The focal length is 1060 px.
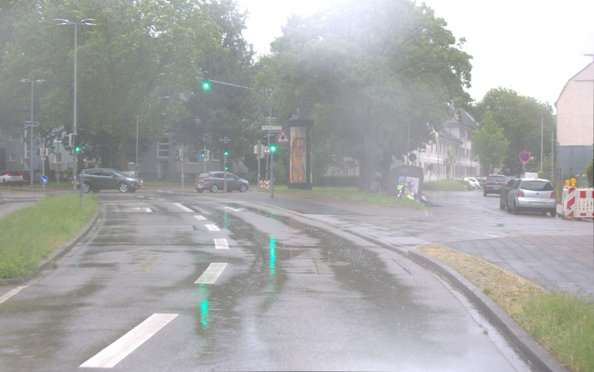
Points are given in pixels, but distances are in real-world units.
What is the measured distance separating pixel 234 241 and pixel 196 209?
16.9 m

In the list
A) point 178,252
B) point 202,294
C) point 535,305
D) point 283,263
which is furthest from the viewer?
point 283,263

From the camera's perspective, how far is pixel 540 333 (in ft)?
30.7

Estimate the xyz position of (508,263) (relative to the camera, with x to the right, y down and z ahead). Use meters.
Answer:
(3.46, 1.30, 17.14)

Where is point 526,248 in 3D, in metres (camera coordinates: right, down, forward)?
(4.33, 1.23, 19.87)

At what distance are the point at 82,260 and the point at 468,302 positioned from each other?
717 centimetres

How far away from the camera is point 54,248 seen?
55.9 ft

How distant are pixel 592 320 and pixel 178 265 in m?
8.02

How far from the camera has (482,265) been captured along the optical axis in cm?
1593

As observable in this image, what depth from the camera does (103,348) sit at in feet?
29.2

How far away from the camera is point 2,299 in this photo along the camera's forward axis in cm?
1173

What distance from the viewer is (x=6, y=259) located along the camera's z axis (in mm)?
13926

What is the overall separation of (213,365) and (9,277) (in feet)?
19.8

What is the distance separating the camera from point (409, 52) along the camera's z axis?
164 feet

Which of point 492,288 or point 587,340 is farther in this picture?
point 492,288

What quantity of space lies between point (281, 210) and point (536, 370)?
46.9m

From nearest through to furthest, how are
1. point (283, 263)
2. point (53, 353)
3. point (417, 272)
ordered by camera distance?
point (53, 353)
point (417, 272)
point (283, 263)

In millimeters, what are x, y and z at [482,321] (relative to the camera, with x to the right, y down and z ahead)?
(1876, 1375, 10585)

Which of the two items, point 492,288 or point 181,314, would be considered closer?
point 181,314

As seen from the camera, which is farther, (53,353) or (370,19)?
(370,19)

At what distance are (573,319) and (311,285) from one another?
454 centimetres

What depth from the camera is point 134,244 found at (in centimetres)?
2011

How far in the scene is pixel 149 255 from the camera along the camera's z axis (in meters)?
17.6
